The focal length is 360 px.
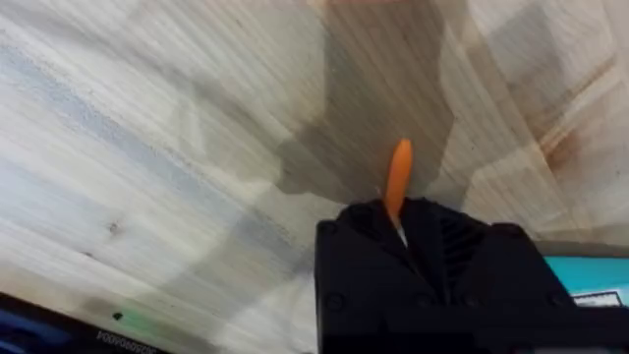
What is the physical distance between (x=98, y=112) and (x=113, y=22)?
0.130ft

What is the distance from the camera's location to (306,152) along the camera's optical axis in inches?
6.93

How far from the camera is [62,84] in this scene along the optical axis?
0.14m

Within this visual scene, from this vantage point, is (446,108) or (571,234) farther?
(571,234)

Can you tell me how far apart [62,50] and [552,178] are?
0.25 meters

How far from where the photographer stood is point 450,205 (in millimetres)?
209

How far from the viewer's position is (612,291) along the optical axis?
0.730ft

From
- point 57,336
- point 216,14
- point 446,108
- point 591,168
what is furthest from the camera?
point 57,336

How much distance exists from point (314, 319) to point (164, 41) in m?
0.21

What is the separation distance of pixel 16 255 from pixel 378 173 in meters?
0.20

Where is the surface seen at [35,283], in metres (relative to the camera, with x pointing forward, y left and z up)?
(0.212, 0.163, -0.061)

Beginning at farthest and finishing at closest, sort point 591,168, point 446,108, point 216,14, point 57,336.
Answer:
point 57,336 → point 591,168 → point 446,108 → point 216,14

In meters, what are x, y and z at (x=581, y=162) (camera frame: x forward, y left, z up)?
(0.200, -0.151, 0.010)

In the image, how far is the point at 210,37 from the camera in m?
0.14

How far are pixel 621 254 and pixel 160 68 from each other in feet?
1.05

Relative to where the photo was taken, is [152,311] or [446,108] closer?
[446,108]

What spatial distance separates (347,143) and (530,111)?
0.09m

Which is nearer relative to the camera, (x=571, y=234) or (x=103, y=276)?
(x=103, y=276)

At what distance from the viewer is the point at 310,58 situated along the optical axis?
148 millimetres

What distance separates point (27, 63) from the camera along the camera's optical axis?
0.448 feet

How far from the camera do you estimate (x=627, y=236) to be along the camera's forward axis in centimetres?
24.6

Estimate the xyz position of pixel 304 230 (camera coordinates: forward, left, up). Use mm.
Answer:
(209, 4, -29)

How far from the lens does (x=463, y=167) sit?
0.19m
